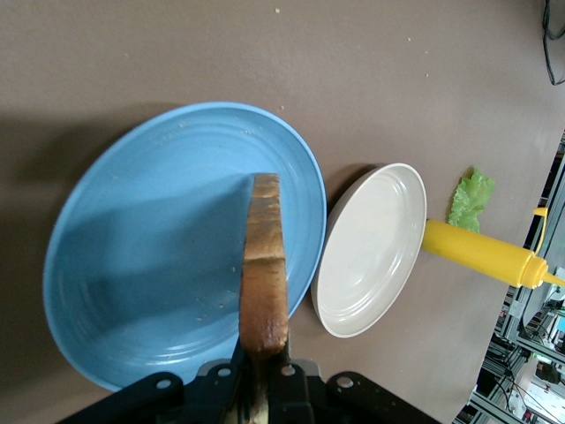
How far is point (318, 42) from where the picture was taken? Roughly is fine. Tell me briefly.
The depth of point (318, 42) is 0.26 meters.

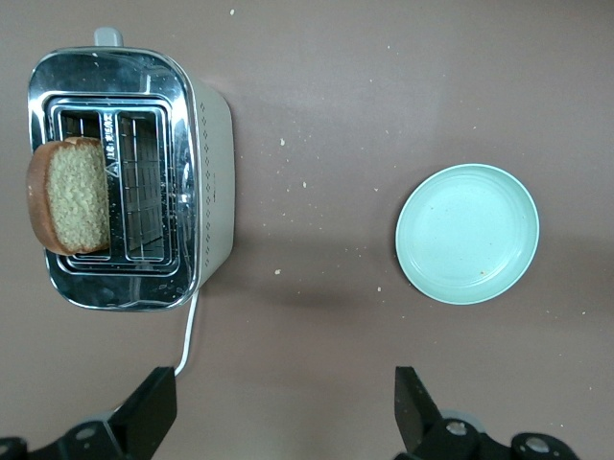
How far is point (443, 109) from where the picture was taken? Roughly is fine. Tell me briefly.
The depth of point (443, 109) is 0.50 meters.

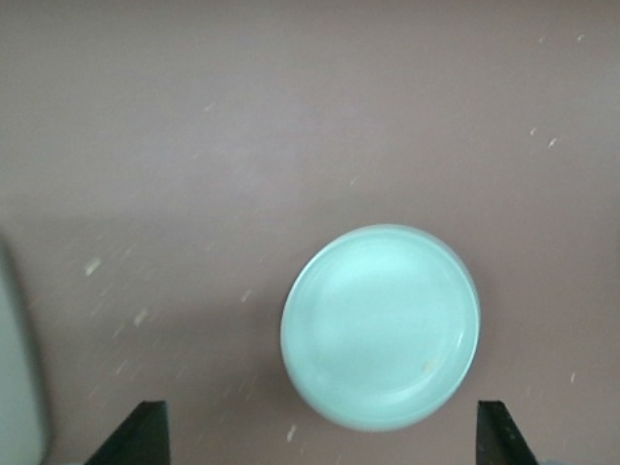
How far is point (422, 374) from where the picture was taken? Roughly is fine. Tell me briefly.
The depth of point (422, 374) is 0.53 meters.

